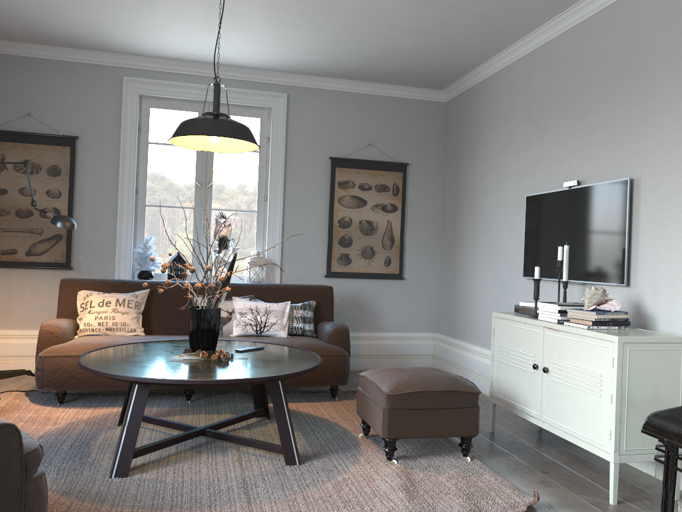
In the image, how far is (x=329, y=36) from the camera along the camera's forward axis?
4.49m

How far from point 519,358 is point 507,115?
2.15 metres

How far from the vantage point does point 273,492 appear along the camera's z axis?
8.60 ft

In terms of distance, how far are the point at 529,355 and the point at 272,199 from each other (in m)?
2.92

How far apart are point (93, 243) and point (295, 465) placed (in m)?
3.07

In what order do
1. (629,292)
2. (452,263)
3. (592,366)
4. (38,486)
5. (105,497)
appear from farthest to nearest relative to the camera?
(452,263) > (629,292) > (592,366) > (105,497) > (38,486)

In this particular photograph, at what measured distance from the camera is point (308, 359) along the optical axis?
3298mm

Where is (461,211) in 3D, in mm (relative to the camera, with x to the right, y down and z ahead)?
(1110, -374, 5454)

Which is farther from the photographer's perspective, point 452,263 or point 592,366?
point 452,263

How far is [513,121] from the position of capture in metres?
4.61

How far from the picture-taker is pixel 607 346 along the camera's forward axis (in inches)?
107

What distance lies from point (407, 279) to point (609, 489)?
10.3 ft

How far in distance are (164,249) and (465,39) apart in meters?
3.08

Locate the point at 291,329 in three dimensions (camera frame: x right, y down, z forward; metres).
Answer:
(-0.39, 0.61, 4.66)

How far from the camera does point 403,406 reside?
3.01 metres

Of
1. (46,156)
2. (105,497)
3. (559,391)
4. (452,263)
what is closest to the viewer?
(105,497)

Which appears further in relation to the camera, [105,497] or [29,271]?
[29,271]

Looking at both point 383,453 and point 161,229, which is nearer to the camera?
point 383,453

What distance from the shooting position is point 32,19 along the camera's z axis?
14.3 ft

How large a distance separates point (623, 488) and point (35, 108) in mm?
5058

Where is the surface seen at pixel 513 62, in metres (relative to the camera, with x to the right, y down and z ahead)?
(1.35, -1.49, 4.64)

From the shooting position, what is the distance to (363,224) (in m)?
5.64

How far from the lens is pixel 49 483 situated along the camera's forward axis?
2.62 metres
